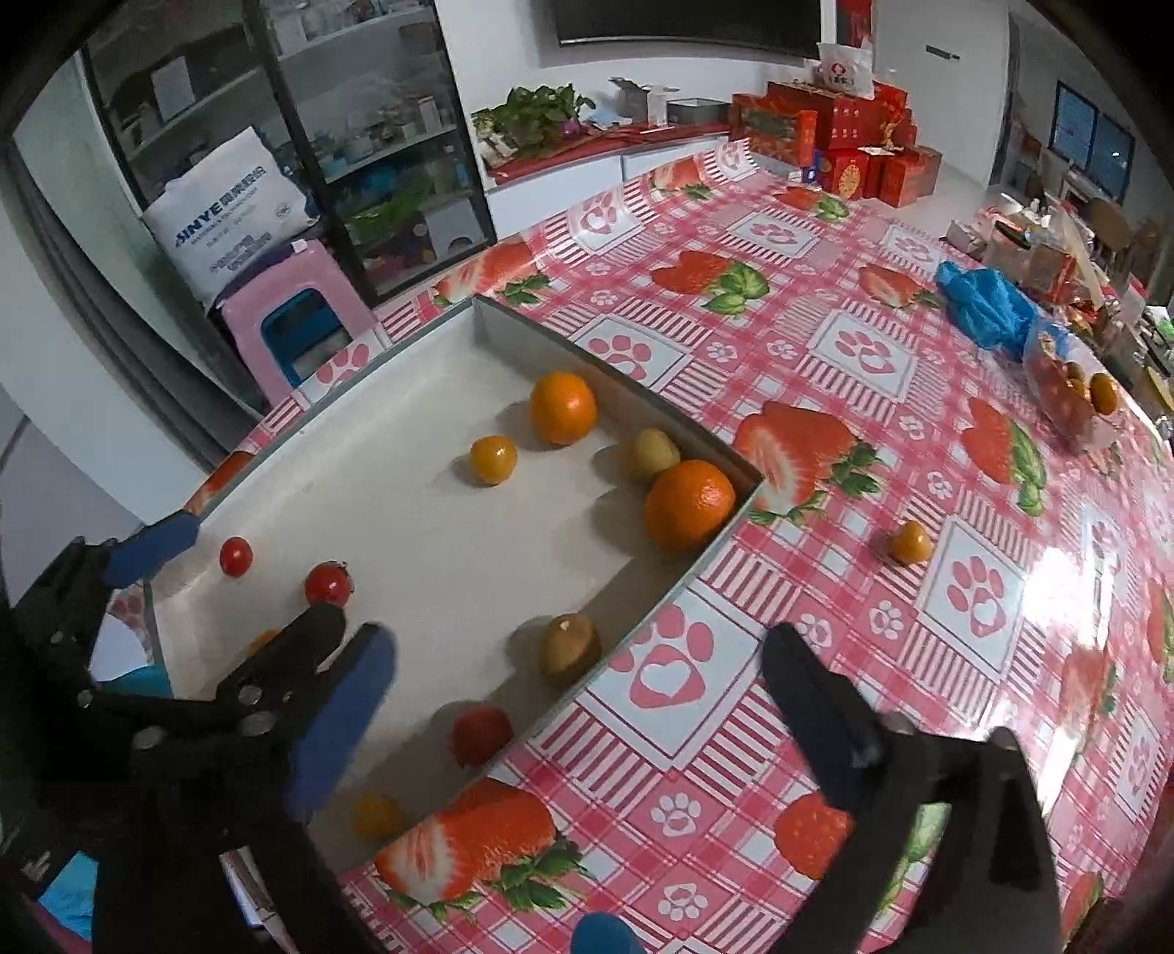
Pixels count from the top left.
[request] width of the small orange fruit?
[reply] 1.0 inches
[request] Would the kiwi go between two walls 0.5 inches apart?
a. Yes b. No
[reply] b
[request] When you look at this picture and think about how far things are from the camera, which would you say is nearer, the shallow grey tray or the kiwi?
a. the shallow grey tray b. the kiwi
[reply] b
